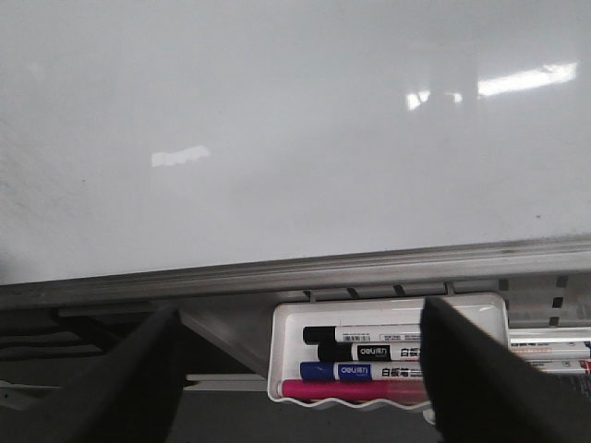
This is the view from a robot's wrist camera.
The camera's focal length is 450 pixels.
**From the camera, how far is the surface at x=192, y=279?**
30.1 centimetres

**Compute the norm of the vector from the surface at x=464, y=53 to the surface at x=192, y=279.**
21.0 centimetres

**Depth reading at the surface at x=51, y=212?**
32.3 centimetres

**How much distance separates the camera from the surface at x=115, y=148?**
29.0 centimetres

